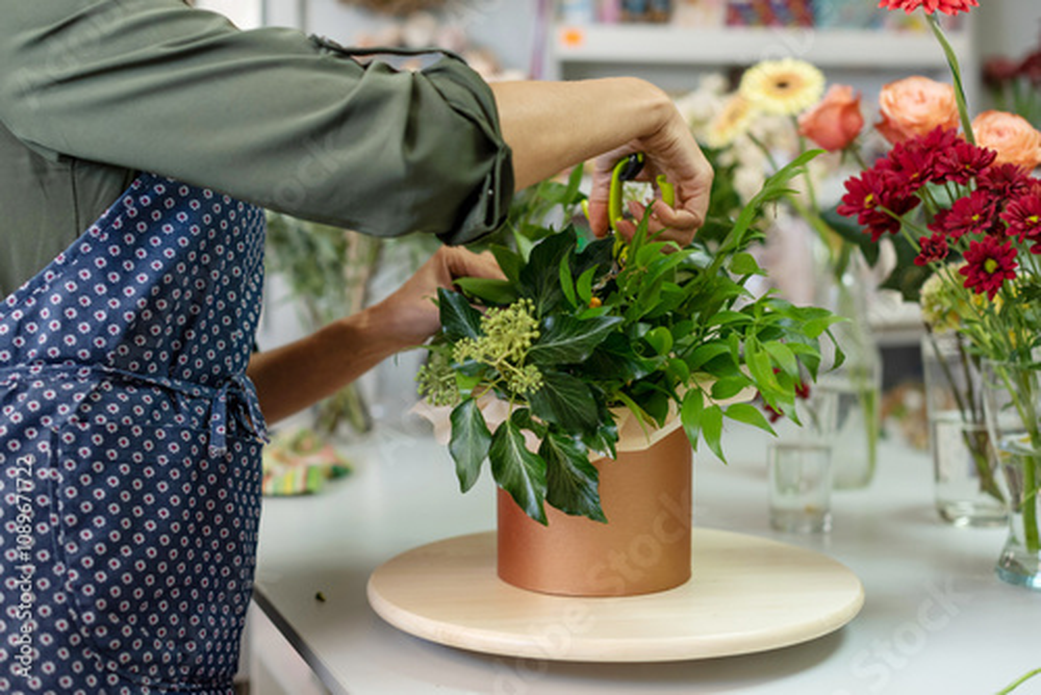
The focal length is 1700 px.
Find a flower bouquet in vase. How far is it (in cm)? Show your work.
Position in the image: (608, 392)
Edges: (500, 575), (804, 159)
Span in the image = √((804 - 500)² + (575 - 159)²) = 515 px
Actual span ≈ 38.3 cm
Depth = focal length · actual span / span in the image = 1700 · 38.3 / 515 = 126.4 cm
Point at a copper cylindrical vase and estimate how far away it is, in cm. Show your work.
Position in the image: (613, 544)
Edges: (500, 577), (690, 494)
Span in the image = √((690 - 500)² + (577 - 494)²) = 207 px
Actual span ≈ 15.9 cm
Depth = focal length · actual span / span in the image = 1700 · 15.9 / 207 = 130.6 cm
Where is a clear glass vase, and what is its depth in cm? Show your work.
Position in the image: (854, 369)
Edges: (844, 250), (858, 487)
Span in the image = √((858 - 844)² + (487 - 250)²) = 237 px
Actual span ≈ 26.6 cm
Depth = focal length · actual span / span in the image = 1700 · 26.6 / 237 = 190.8 cm
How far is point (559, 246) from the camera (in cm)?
125.7
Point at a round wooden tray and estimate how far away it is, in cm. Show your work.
Position in the image: (623, 625)
Edges: (373, 604), (860, 604)
Span in the image = 860 - 373 = 487 px
Actual span ≈ 36.7 cm
Depth = focal length · actual span / span in the image = 1700 · 36.7 / 487 = 128.1 cm
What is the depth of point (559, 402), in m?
1.217
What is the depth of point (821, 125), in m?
1.748
